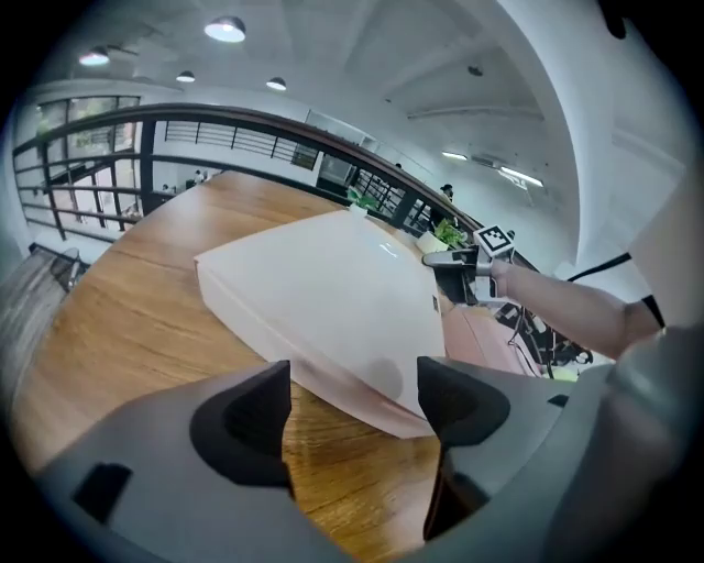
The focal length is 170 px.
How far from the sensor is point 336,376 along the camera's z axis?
4.13 inches

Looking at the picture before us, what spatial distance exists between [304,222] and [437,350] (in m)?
0.223

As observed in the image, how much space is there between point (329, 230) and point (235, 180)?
1.322 feet

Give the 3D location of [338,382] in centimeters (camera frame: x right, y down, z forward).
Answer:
(-1.1, 7.4, 10.9)

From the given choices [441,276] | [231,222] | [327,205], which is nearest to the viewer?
[231,222]

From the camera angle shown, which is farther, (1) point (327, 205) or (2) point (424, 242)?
(2) point (424, 242)

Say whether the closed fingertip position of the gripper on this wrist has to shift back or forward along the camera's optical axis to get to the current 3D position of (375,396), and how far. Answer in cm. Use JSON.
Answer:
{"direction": "back", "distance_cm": 2.0}

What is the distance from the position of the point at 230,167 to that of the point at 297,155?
6.014m

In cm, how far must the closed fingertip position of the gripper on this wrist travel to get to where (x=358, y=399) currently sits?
3.1

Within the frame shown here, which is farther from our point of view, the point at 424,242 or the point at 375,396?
the point at 424,242

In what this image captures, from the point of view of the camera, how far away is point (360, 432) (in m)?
0.119

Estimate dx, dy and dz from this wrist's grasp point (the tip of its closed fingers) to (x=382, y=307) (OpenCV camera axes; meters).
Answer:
(0.015, -0.031, 0.022)

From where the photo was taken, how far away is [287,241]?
0.157 meters

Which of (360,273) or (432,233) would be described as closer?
(360,273)

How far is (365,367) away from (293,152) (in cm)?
672.6

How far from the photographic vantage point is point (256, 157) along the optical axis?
4.334 m

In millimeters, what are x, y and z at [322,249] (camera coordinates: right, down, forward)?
(-28, -28, 150)

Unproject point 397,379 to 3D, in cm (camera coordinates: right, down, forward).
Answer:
(3.0, 6.8, 10.1)

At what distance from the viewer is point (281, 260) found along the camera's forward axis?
12.6 cm

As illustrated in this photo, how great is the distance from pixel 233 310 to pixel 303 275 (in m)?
0.061

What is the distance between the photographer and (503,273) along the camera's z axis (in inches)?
10.03

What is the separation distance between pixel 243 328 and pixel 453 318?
1.012 feet

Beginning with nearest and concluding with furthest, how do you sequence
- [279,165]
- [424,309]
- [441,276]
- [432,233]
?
[424,309], [441,276], [432,233], [279,165]

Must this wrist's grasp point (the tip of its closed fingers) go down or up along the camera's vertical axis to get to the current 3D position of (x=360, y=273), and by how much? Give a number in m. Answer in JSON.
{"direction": "up", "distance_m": 0.059}

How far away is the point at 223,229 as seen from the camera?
23.0 centimetres

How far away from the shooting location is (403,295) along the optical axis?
0.495 feet

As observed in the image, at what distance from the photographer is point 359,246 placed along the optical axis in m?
0.181
